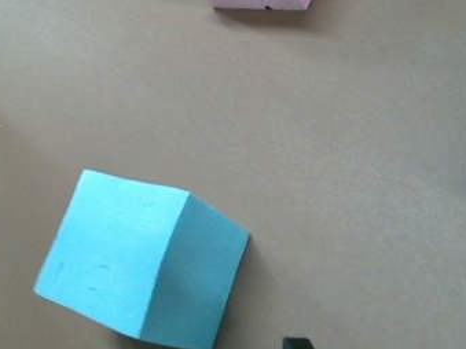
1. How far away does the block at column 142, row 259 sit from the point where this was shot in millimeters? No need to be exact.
214 mm.
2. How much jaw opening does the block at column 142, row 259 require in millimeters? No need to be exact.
83 mm.
